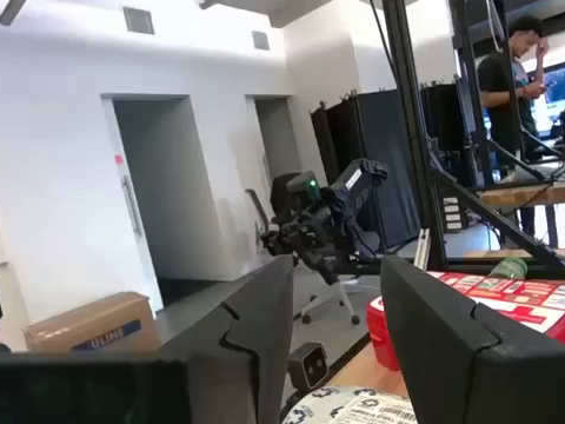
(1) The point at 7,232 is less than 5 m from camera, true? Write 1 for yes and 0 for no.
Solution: 1
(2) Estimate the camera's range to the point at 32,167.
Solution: 2.87 m.
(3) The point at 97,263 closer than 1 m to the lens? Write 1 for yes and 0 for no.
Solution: 0
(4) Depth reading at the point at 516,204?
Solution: 1.47 m.
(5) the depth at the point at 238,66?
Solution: 4.09 m.
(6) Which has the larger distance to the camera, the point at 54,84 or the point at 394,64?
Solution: The point at 54,84.
